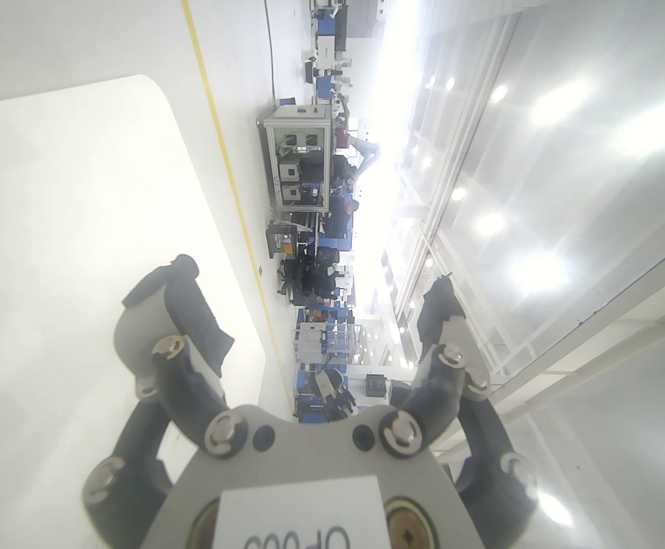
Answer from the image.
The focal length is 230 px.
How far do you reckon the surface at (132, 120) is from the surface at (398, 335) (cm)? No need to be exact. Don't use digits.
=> Eight hundred twenty-three centimetres
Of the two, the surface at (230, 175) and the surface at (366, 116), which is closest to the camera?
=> The surface at (230, 175)
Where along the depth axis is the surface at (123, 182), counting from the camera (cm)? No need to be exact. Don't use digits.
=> Thirty-one centimetres
